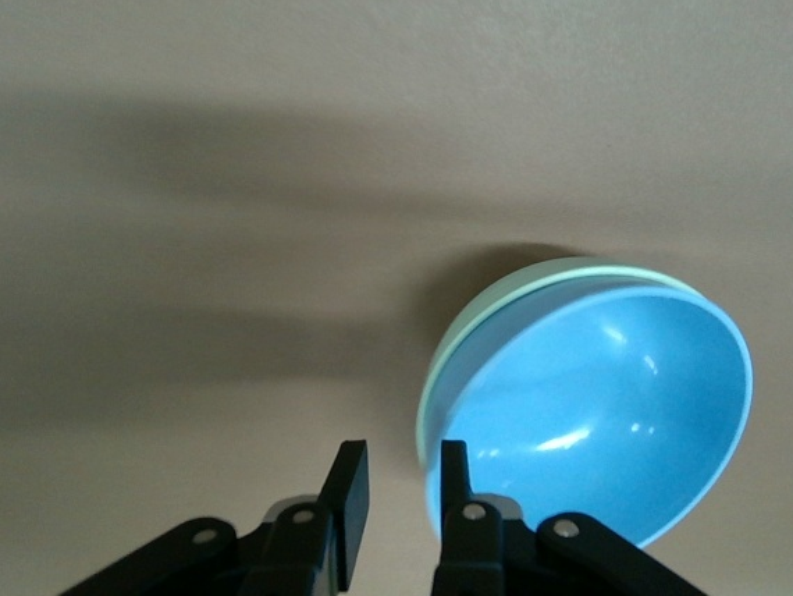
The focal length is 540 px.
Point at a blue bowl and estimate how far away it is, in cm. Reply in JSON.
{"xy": [593, 383], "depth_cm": 25.0}
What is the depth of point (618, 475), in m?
0.240
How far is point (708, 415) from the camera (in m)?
0.228
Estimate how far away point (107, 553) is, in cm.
27.3
